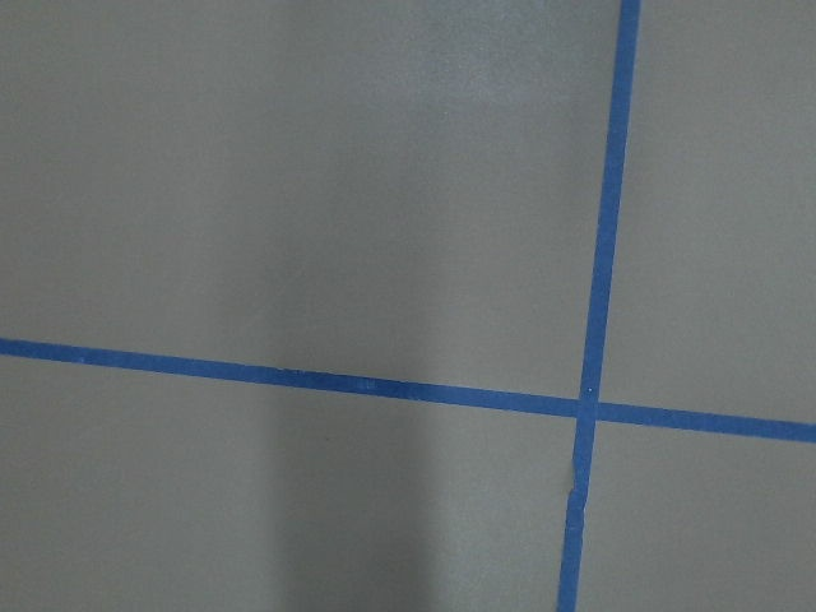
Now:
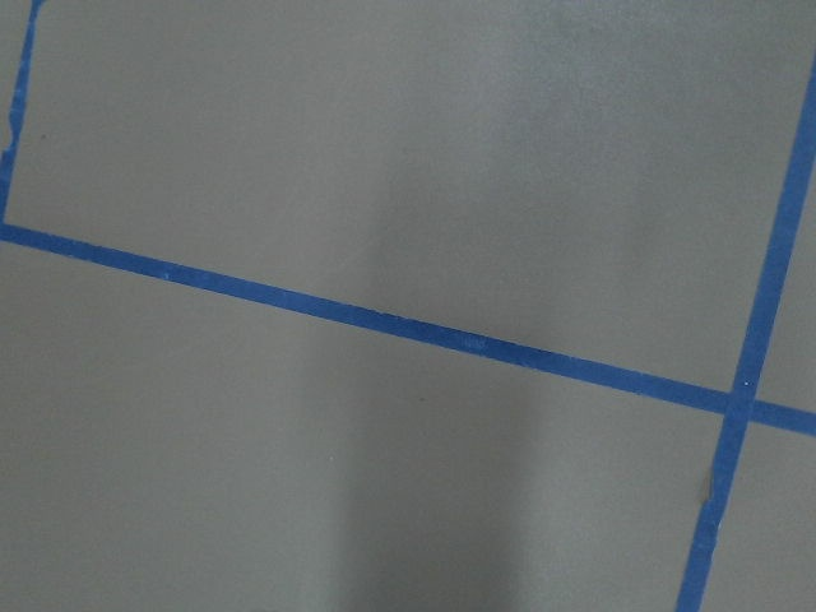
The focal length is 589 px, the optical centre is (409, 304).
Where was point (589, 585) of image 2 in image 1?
[488, 576]
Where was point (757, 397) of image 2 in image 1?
[600, 399]
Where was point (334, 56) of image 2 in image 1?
[209, 147]
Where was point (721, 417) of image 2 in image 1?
[574, 420]
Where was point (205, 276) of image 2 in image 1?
[118, 355]
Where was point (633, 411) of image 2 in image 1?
[503, 424]
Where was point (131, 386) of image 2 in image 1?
[64, 464]
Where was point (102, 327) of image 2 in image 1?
[28, 413]
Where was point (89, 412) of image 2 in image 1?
[27, 492]
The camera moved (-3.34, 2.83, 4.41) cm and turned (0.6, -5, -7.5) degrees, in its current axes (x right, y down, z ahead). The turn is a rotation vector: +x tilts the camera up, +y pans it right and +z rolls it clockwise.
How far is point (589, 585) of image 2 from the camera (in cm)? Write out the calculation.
Same point in image 1: (488, 576)
Lens distortion: small
Corrected for the turn = (488, 576) rotated by (-0.6, 5, 7.5) degrees = (504, 599)
Parallax in x = 504 − 589 = -85 px
Pixels from centre = 504 − 409 = 95 px
Depth = (focal length × move right − pixels from centre × move ahead) / parallax = (589 × (-3.34) − 95 × 4.41) / (-85) = (-1967.26 − 418.95) / (-85) = -2386.21 / (-85) = 28.1 cm
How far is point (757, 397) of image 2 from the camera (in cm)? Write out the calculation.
Same point in image 1: (600, 399)
Lens distortion: small
Corrected for the turn = (600, 399) rotated by (-0.6, 5, 7.5) degrees = (644, 437)
Parallax in x = 644 − 757 = -113 px
Pixels from centre = 644 − 409 = 235 px
Depth = (focal length × move right − pixels from centre × move ahead) / parallax = (589 × (-3.34) − 235 × 4.41) / (-113) = (-1967.26 − 1036.35) / (-113) = -3003.61 / (-113) = 26.6 cm
